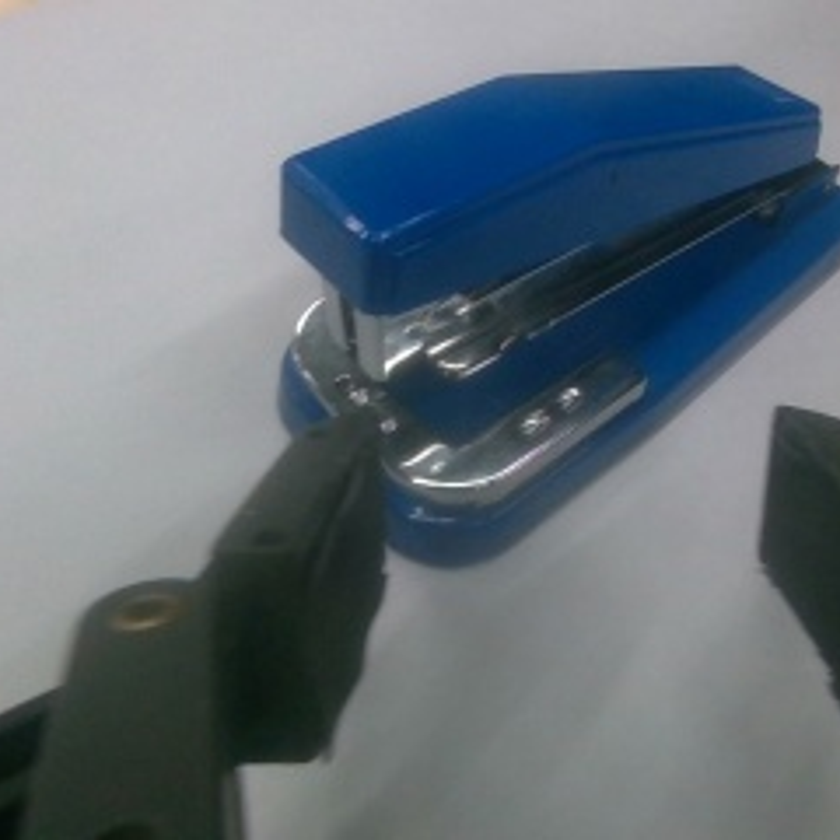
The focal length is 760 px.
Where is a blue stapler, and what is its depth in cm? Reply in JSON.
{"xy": [565, 232], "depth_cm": 11.4}
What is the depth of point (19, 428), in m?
0.142
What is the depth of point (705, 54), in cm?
23.4
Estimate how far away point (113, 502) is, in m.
0.133
